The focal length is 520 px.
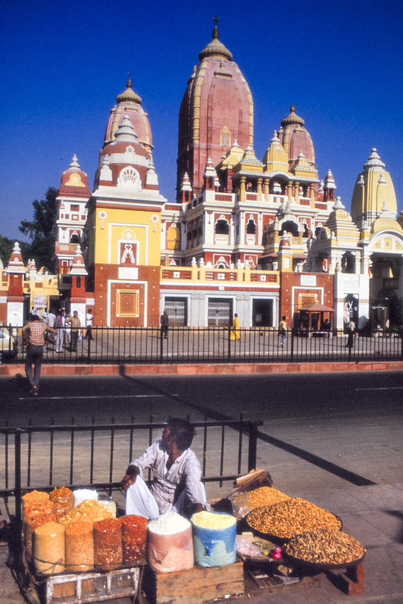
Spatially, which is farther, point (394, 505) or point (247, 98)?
point (247, 98)

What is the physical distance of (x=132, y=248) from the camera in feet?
93.4

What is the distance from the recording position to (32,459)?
21.0 feet

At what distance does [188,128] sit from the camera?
49312 mm

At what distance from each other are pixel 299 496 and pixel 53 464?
2.94 metres

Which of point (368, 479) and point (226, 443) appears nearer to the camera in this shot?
point (368, 479)

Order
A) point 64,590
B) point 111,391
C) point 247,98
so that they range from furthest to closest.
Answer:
point 247,98
point 111,391
point 64,590

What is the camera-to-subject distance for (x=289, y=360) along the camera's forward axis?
53.4ft

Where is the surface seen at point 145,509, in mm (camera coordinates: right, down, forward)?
(-439, 1627, 4117)

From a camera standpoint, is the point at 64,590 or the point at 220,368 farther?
the point at 220,368

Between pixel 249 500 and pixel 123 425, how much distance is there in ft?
4.18

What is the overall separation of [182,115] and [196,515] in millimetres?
51935

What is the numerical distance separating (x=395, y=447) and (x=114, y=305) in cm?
2174

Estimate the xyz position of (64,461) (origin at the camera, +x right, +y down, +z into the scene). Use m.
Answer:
(-1.67, 1.94, 6.38)

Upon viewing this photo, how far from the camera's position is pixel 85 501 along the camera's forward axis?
3.90 m

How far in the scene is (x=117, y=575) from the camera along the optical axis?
3.48m

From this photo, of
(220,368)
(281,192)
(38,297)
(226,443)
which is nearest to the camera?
(226,443)

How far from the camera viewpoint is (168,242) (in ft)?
143

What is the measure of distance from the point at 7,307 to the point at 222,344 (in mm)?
11409

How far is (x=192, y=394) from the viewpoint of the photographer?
1111 centimetres

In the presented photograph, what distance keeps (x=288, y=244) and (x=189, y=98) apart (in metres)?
25.0

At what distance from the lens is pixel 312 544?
373 centimetres

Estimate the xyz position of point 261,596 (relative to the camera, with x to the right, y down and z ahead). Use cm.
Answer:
(40, 197, 351)
